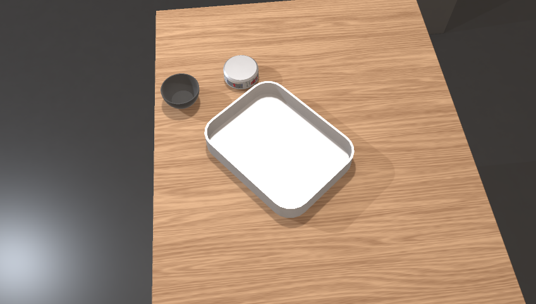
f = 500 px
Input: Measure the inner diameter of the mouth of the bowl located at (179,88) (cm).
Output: 8.5 centimeters.
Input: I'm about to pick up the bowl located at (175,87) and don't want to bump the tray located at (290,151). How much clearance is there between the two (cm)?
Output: 7.2 centimeters.
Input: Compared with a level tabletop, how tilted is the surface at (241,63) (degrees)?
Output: 0°.
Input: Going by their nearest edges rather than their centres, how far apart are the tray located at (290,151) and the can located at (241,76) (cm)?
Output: 2.9 centimeters.
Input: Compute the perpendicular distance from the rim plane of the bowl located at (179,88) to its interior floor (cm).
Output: 4.1 centimeters.
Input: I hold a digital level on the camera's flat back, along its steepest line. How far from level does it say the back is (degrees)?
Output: 31°.
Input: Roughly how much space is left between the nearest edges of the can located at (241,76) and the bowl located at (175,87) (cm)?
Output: 7.0 centimeters.
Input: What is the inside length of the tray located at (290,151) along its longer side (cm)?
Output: 27.8 centimeters.
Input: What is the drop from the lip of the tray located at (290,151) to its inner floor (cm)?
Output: 4.1 centimeters.
